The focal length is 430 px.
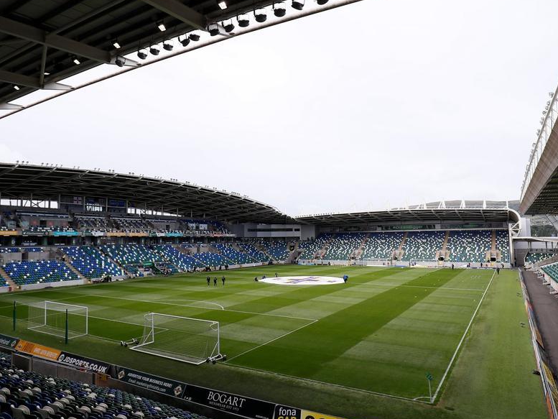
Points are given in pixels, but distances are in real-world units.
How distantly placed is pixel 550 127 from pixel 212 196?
48.5m

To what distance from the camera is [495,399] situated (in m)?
15.0

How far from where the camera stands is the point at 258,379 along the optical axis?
16.7m

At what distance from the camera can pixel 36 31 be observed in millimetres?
11266

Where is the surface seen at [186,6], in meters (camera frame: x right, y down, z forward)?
(-2.39, -5.22, 10.78)

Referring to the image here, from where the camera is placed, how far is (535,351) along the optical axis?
19.6 meters

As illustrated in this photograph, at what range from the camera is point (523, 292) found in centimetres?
3716

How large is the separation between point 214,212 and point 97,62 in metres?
63.8

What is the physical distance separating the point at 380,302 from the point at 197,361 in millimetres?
19456

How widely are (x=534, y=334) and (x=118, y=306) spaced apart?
2668cm

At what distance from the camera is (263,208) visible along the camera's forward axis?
74.2 m

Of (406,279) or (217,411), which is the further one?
(406,279)

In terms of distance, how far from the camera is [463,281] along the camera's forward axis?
1972 inches

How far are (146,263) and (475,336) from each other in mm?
46971

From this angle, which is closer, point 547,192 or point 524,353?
point 524,353

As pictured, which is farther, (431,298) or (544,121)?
(431,298)

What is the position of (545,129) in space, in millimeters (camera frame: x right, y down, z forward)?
(13016, -3946, 22215)

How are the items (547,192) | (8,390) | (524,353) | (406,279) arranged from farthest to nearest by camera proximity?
(406,279), (547,192), (524,353), (8,390)

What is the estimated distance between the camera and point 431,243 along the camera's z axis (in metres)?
80.7

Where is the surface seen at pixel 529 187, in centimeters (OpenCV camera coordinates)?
(1932, -177, 3511)

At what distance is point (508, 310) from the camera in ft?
103

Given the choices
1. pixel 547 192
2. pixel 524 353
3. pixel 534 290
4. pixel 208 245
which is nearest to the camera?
pixel 524 353

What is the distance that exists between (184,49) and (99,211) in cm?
5302
